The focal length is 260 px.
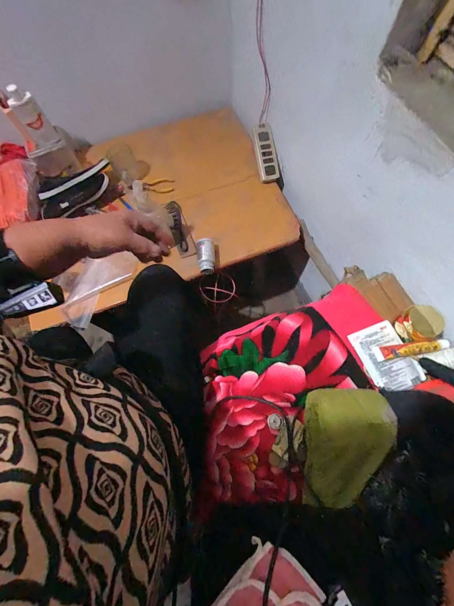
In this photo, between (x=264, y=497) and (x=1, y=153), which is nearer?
(x=264, y=497)

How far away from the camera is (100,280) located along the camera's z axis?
2.419ft

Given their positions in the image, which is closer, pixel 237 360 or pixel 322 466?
pixel 322 466

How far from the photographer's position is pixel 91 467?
20.2cm

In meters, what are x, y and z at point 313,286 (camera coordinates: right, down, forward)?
(0.364, -0.068, 1.079)

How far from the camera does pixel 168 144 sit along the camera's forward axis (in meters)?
0.858

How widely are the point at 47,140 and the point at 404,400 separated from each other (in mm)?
1132

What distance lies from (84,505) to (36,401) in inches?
3.92

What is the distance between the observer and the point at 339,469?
0.376 meters

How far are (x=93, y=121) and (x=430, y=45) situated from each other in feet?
2.773

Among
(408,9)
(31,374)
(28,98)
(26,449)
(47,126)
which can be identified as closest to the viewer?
(26,449)

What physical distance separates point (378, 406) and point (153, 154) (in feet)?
3.106

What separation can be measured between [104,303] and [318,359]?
0.579 m

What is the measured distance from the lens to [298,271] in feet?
3.375

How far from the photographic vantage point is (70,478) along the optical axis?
0.192 meters

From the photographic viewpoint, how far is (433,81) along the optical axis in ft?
1.321

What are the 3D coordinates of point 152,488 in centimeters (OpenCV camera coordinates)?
(-6.5, 16.2, 22.3)

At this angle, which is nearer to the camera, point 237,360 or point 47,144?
point 237,360

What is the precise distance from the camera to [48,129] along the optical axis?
2.517ft

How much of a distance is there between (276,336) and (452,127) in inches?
17.12

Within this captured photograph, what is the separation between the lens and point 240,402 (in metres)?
0.471

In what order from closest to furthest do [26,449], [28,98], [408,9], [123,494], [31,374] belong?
[26,449]
[123,494]
[31,374]
[408,9]
[28,98]

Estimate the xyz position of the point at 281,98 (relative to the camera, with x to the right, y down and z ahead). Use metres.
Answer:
(0.161, -0.599, 0.747)
